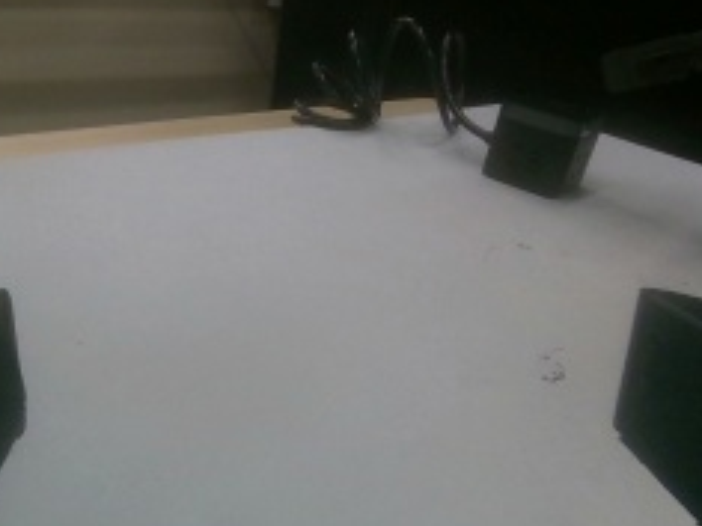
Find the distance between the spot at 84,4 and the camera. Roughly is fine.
1461 mm
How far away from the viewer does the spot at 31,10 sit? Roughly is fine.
1367 mm
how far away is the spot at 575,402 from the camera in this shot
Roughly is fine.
268 mm
